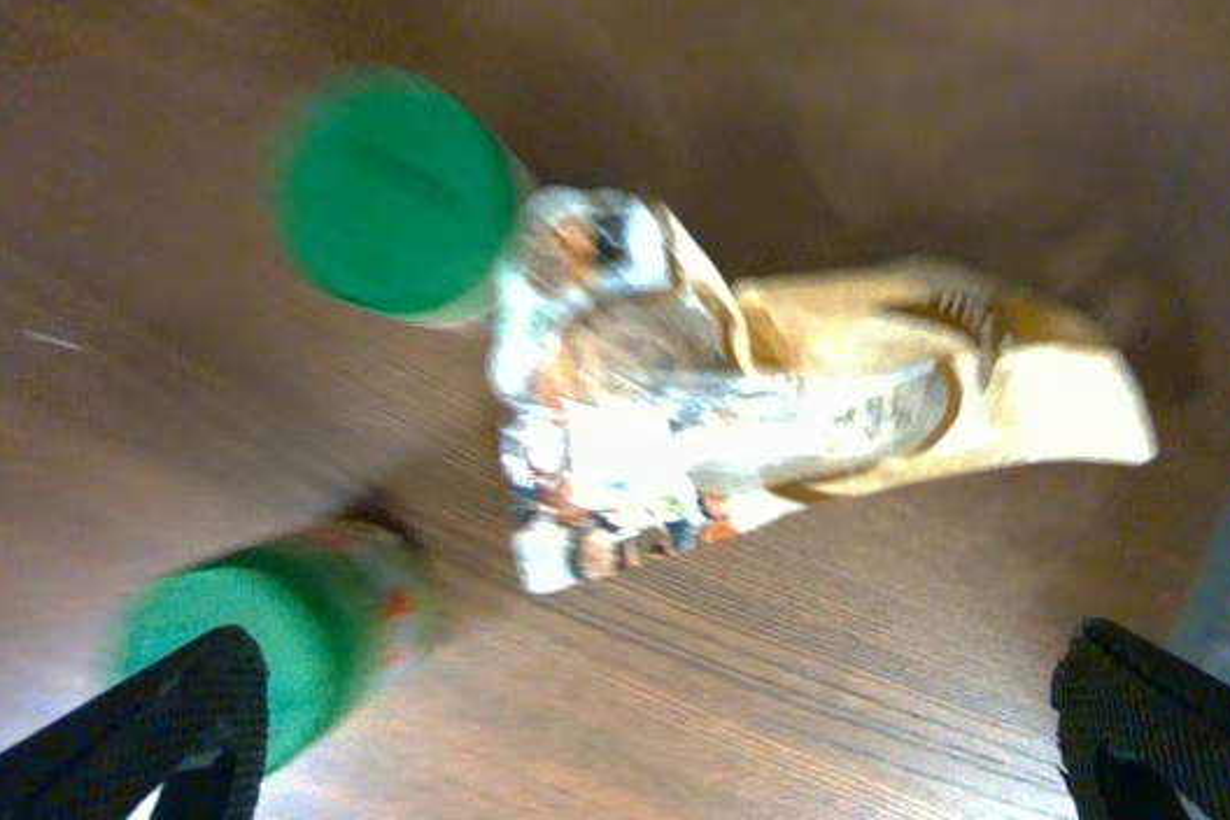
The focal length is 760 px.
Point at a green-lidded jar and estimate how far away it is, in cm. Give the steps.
Location: (322, 590)
Opposite edges: (222, 558), (346, 712)
Size in the image = sqrt((346 - 222)^2 + (712 - 558)^2) = 198 px
Real size ≈ 6.0 cm
Distance from the camera = focal length * real size / size in the image = 760 * 6.0 / 198 = 23.0 cm
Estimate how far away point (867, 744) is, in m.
0.29
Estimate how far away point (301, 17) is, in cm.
30.0
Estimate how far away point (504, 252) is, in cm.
22.7
